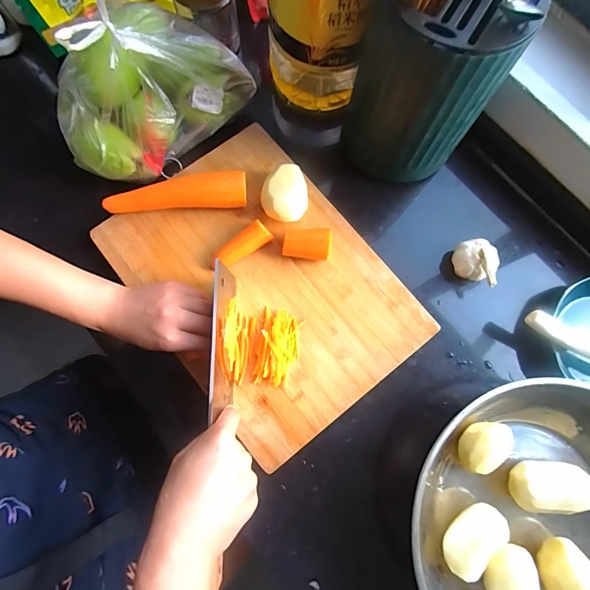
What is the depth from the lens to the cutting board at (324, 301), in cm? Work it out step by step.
Edge pixels: (181, 173), (355, 402)
Real size across the view ~ 35.9 cm
Apparent size = sqrt((355 - 181)**2 + (402 - 173)**2) = 288 px
Focal length ~ 350 px
Distance from the camera = focal length * real size / apparent size = 350 * 35.9 / 288 = 43.6 cm
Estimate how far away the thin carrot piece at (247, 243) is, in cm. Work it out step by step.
Edge pixels: (222, 263), (266, 228)
Real size across the view ~ 6.9 cm
Apparent size = sqrt((266 - 222)**2 + (263 - 228)**2) = 56 px
Distance from the camera = focal length * real size / apparent size = 350 * 6.9 / 56 = 43.1 cm
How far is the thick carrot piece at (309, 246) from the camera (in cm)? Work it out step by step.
Edge pixels: (282, 244), (331, 244)
Real size across the view ~ 6.0 cm
Apparent size = 331 - 282 = 49 px
Distance from the camera = focal length * real size / apparent size = 350 * 6.0 / 49 = 42.9 cm
